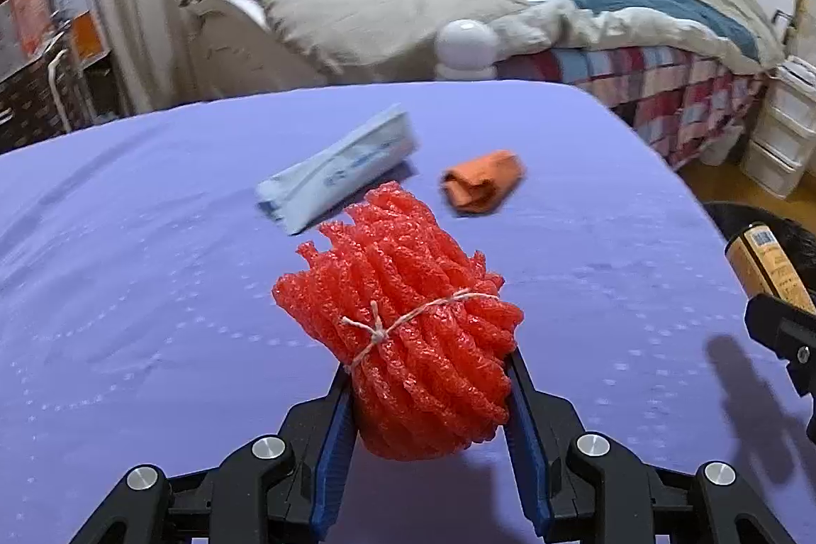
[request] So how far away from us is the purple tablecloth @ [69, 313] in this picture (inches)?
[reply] ~6.6 inches
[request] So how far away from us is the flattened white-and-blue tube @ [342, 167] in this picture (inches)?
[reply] ~8.9 inches
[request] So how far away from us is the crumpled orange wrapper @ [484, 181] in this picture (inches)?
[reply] ~8.9 inches
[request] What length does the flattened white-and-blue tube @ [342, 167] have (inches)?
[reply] ~3.6 inches
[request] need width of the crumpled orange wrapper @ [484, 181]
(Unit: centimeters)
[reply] ~3.1 centimeters
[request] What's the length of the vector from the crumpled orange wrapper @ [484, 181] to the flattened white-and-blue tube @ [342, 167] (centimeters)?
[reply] ~7.6 centimeters
